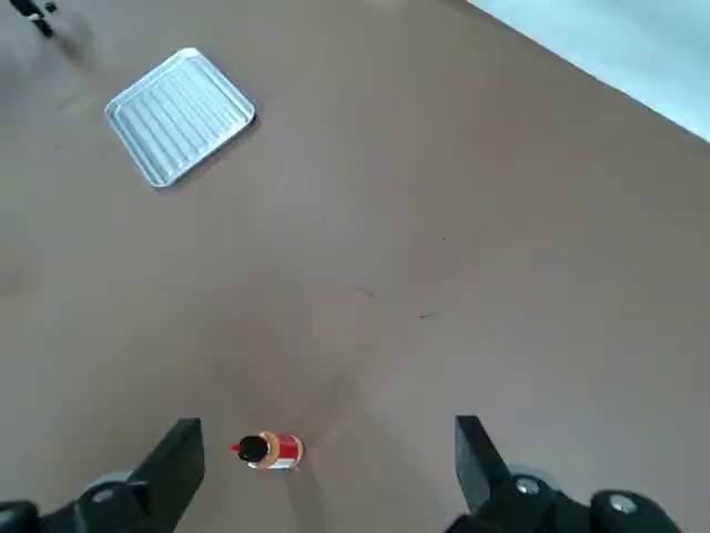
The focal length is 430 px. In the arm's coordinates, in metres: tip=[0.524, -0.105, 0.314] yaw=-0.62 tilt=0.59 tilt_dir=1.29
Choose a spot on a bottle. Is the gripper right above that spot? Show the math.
Bottle: at (271, 451)
Where the gripper would land: (418, 452)
Error right in the image: about -0.125 m
Error up in the image: about -0.001 m
Image right, in the arm's axes = (cos(yaw), sin(yaw)) = (cos(-0.62), sin(-0.62)) = (0.814, -0.581)
Image up, in the arm's axes = (-sin(yaw), cos(yaw)) = (0.581, 0.814)
Move = error right * image right + error up * image up = -0.125 * (0.814, -0.581) + (-0.001) * (0.581, 0.814) = (-0.102, 0.072) m
New position = tip + move = (0.524, -0.105) + (-0.102, 0.072) = (0.422, -0.033) m
Length of the move = sqrt((-0.102)^2 + 0.072^2) = 0.125 m
Lined up (within 0.02 m)? 0.125 >= 0.02, so no
